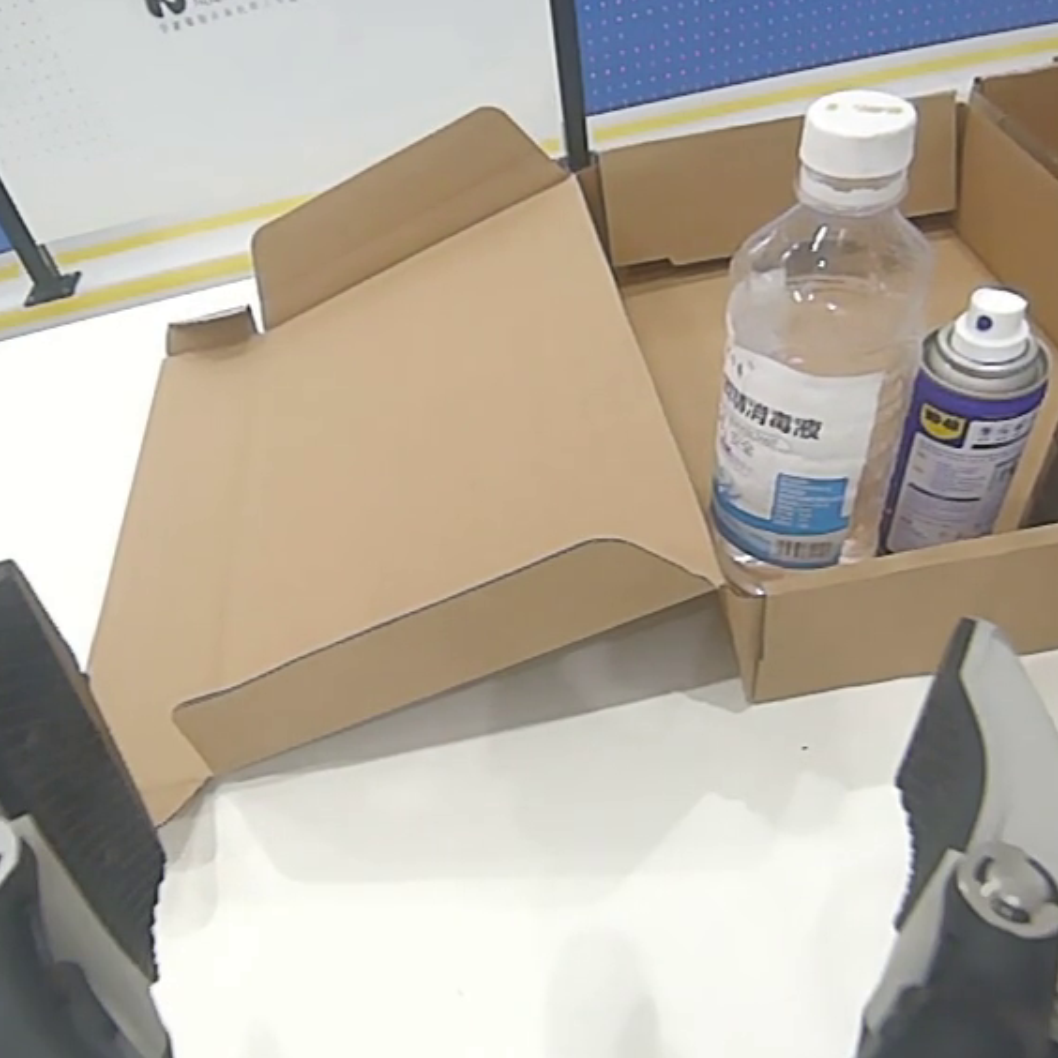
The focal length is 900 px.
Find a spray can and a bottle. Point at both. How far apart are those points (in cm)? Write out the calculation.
Spray can: at (985, 368), depth: about 29.4 cm
Bottle: at (826, 291), depth: about 26.9 cm
Offset in the image plane: about 6.5 cm
Depth offset = 29.4 - 26.9 = 2.5 cm
Straight-line distance = sqrt(offset in the image plane^2 + depth offset^2) = sqrt(6.5^2 + 2.5^2) = 7.0 cm
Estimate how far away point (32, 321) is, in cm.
227.7
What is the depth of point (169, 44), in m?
2.103
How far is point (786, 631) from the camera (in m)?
0.303
